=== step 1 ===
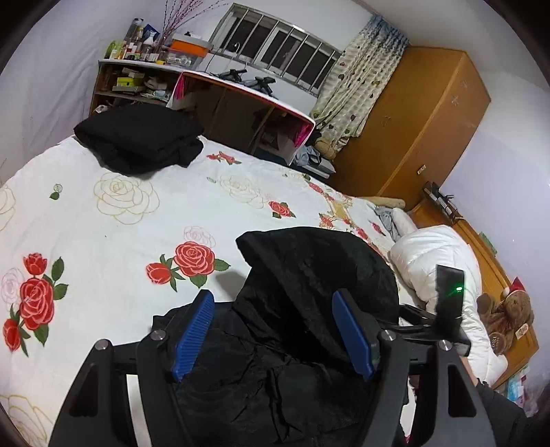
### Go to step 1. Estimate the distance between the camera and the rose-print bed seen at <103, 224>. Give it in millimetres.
328 mm

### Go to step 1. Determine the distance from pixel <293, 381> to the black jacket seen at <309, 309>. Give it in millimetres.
106 mm

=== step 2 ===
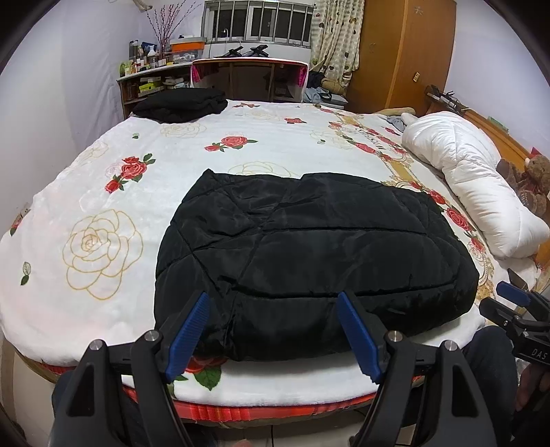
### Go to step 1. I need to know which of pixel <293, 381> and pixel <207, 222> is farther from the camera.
Pixel <207, 222>

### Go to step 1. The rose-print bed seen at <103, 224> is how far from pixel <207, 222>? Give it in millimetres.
251 mm

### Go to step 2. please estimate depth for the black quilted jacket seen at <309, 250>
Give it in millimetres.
213 mm

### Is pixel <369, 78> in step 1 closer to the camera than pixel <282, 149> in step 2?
No

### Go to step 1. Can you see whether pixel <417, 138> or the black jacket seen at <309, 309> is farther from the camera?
Pixel <417, 138>

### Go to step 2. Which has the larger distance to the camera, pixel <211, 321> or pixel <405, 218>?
Pixel <405, 218>

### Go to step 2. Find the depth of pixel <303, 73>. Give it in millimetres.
1075 mm

